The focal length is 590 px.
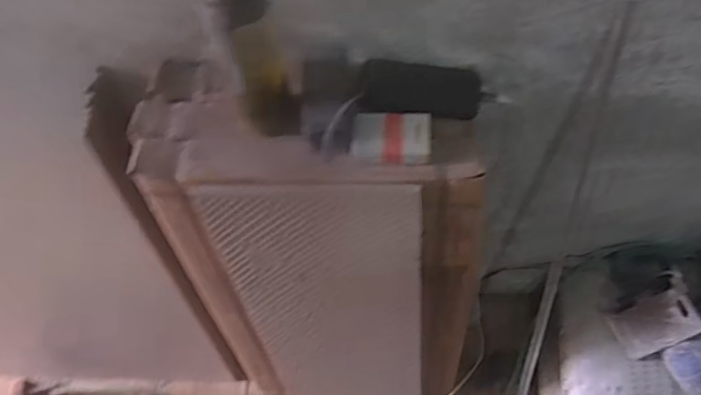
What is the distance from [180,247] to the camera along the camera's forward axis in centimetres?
81.4

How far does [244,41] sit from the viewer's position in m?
0.602

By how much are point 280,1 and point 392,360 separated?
0.621 metres

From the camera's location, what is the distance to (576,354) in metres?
1.068

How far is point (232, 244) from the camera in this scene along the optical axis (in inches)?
30.47

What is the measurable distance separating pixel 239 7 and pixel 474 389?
96.1 cm

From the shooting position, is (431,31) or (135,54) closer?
(431,31)

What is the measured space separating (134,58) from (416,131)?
37.4 centimetres

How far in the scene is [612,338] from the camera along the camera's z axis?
1034 mm

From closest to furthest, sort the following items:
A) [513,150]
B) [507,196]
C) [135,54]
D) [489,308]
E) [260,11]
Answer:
[260,11]
[135,54]
[513,150]
[507,196]
[489,308]

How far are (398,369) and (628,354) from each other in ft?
1.347

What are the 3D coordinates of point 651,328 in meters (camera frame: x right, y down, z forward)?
(0.516, 0.225, 0.974)

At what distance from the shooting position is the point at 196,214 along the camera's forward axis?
2.395 ft

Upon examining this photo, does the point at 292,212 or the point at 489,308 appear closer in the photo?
the point at 292,212

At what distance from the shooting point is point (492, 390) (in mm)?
1243

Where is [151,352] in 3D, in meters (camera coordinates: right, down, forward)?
(-0.432, 0.339, 1.334)

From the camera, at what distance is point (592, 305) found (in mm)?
1071

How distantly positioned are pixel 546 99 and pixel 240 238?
0.443m

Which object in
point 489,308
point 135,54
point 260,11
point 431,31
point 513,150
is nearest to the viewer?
point 260,11

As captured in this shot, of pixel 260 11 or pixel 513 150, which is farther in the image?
pixel 513 150

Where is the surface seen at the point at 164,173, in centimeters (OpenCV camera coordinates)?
(-20.8, -2.7, 69.4)

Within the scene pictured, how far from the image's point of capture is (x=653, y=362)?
38.97 inches

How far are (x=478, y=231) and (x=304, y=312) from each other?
1.037ft
